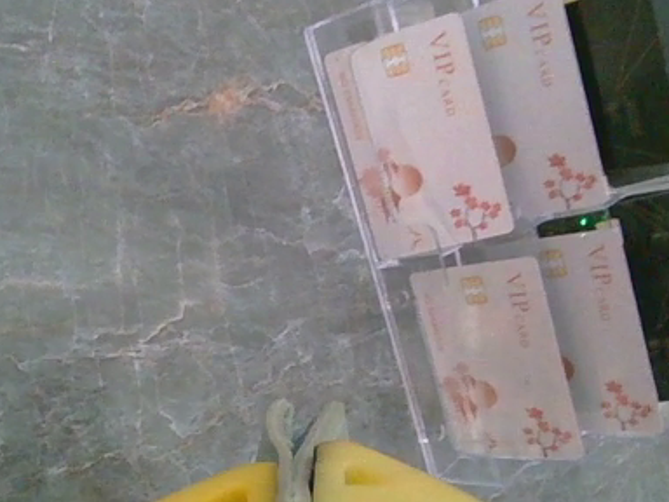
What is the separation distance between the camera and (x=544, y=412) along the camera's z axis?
284 millimetres

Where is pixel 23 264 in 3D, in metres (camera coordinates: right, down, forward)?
(-0.086, 0.004, 0.183)

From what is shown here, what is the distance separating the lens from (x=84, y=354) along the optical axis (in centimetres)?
19.4

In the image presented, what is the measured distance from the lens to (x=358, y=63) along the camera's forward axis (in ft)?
0.869

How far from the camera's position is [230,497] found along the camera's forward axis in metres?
0.078

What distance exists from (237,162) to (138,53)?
50 millimetres

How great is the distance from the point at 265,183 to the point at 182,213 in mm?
38

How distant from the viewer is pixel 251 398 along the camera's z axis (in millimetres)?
236

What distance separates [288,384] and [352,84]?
11.7 cm

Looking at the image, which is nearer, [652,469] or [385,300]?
[385,300]

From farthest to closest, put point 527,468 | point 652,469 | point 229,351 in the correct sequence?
point 652,469 > point 527,468 > point 229,351

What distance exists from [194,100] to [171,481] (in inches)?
4.86

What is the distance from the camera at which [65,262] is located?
192mm

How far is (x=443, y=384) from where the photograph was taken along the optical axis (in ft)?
0.996

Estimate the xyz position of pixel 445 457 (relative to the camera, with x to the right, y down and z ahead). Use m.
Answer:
(0.048, 0.090, 0.307)

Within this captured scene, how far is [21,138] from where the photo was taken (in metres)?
0.185

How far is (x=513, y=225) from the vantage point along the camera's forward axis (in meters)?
0.267

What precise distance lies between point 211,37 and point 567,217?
0.156 meters

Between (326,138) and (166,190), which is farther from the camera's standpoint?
(326,138)

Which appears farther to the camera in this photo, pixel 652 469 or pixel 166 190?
pixel 652 469

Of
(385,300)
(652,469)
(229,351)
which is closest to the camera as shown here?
(229,351)

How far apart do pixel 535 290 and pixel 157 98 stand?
0.520ft

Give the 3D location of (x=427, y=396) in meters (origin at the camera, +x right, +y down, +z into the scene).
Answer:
(0.040, 0.062, 0.301)
